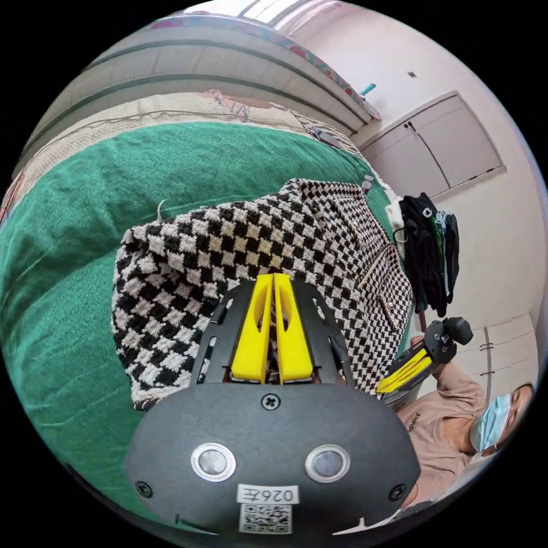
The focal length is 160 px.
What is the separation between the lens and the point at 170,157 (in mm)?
143

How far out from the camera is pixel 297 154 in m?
0.276

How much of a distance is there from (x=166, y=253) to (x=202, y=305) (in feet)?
0.178

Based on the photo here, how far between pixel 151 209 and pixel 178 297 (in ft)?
0.318

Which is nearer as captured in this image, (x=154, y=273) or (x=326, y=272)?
(x=154, y=273)

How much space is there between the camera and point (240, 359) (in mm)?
67

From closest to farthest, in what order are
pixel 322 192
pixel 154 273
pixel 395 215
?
1. pixel 154 273
2. pixel 322 192
3. pixel 395 215

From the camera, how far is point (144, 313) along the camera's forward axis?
0.319ft

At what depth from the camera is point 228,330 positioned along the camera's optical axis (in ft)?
0.259

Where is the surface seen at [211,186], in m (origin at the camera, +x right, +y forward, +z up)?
(-0.078, 0.166, 0.112)

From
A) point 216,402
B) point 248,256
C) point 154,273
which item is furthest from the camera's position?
point 248,256

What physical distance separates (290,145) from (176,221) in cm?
31.4

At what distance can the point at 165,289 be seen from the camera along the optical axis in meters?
0.112

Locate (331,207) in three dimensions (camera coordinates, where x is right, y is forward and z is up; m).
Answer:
(0.107, 0.281, 0.139)

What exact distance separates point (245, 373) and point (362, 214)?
0.411 m

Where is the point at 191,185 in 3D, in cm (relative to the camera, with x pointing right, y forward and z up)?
(-9.8, 15.2, 10.9)

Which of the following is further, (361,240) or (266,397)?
(361,240)

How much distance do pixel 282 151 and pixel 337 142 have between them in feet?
1.577

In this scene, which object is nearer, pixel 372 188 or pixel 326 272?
pixel 326 272

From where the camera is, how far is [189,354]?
0.354 feet

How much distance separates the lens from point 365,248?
0.307 metres

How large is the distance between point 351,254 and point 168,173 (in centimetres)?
30.6

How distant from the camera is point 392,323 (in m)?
0.314
